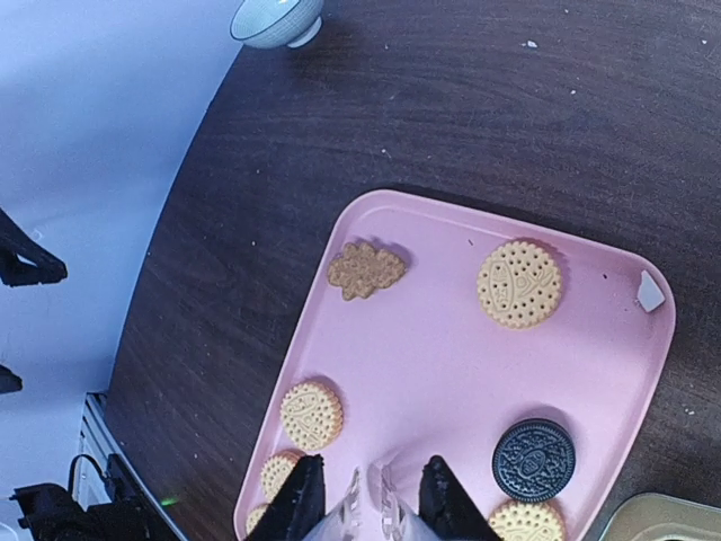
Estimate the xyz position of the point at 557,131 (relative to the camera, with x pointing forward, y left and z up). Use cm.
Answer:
(21.5, -12.3, 8.8)

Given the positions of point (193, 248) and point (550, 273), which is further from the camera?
point (193, 248)

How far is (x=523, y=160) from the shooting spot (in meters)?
0.22

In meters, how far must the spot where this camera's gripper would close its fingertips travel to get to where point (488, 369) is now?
0.13

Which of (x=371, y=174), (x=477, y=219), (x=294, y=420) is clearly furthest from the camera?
(x=371, y=174)

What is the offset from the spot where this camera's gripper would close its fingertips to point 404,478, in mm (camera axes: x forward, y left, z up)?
(119, -22, -75)

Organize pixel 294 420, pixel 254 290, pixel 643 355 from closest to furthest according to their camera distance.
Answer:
1. pixel 643 355
2. pixel 294 420
3. pixel 254 290

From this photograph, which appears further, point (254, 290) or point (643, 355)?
point (254, 290)

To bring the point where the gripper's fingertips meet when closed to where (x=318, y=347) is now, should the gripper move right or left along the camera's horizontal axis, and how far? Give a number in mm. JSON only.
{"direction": "left", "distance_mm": 35}

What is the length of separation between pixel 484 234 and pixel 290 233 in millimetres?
155

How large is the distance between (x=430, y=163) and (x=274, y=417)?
0.696 feet

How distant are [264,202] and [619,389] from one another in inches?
11.87

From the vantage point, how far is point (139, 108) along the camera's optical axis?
1.281ft

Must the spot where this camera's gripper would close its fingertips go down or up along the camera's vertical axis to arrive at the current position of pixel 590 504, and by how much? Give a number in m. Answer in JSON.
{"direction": "down", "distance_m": 0.072}

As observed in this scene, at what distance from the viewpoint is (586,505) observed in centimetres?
15.5

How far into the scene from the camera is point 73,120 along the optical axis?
329 millimetres

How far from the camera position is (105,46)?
0.33 meters

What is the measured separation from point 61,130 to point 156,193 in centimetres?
15.7

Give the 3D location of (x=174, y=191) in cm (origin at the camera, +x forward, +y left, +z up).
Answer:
(41.3, 23.0, 9.2)

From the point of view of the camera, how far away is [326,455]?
0.24 m

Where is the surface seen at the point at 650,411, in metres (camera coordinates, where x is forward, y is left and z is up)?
(0.156, -0.153, -0.078)

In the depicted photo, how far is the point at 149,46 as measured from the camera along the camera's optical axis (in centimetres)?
36.8

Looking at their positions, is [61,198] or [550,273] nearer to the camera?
[550,273]

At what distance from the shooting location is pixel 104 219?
403mm

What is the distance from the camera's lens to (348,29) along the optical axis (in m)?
0.33

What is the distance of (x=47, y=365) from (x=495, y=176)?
1.881 feet

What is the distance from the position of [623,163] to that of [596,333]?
0.10 meters
